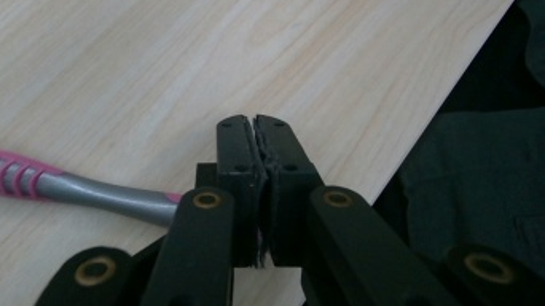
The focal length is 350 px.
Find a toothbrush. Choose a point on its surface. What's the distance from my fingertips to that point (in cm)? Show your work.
Where the fingertips would meet: pixel (252, 142), depth ≈ 11.4 cm
Toothbrush: pixel (5, 176), depth ≈ 10.5 cm
Forward = object depth − fingertip depth = 10.5 − 11.4 = -0.9 cm
Right of the fingertips ≈ -7.6 cm
Down from the fingertips ≈ 1.0 cm
Straight-line distance = √(forward² + right² + down²) = √((-0.9)² + (-7.6)² + 1.0²) = 7.7 cm
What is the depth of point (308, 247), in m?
0.074
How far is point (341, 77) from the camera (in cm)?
12.5
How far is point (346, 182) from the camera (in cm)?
11.5
